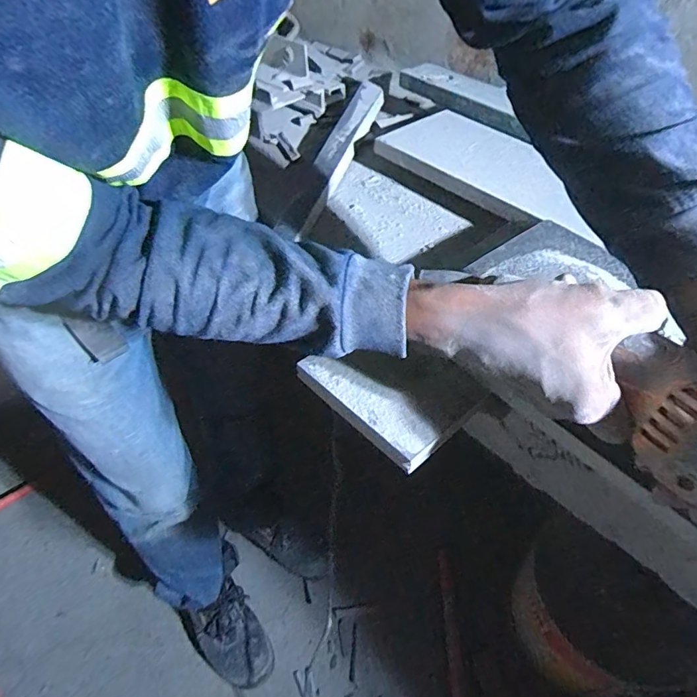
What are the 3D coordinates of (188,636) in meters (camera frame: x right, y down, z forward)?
(-0.331, 0.598, 0.931)

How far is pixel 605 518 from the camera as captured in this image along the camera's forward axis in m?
0.415

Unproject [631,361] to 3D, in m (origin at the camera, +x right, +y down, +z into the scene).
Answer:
(0.158, 0.008, 0.266)

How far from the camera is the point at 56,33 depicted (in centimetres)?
20.0

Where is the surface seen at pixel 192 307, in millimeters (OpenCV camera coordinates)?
(-96, -25, 293)

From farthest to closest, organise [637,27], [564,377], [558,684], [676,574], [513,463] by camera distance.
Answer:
1. [558,684]
2. [513,463]
3. [676,574]
4. [637,27]
5. [564,377]

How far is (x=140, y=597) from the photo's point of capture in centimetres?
100.6

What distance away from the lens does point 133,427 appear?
1.732ft

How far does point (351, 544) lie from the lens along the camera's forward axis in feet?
3.423

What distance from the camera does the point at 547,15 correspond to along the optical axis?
0.298 m

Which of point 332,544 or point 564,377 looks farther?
point 332,544

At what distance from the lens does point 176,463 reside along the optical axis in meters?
0.585

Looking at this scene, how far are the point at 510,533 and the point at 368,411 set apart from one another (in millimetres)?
797

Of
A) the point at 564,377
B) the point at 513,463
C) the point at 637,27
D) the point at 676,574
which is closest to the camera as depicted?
the point at 564,377

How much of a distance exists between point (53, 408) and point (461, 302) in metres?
0.442

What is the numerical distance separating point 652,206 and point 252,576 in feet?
3.132

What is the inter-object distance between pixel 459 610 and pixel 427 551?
13.3cm

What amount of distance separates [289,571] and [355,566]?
5.77 inches

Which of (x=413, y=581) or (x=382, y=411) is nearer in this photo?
(x=382, y=411)

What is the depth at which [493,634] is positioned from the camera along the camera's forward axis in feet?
2.955

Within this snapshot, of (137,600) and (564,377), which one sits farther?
(137,600)

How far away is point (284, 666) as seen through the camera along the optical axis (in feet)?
2.877

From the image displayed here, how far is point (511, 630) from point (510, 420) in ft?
2.252
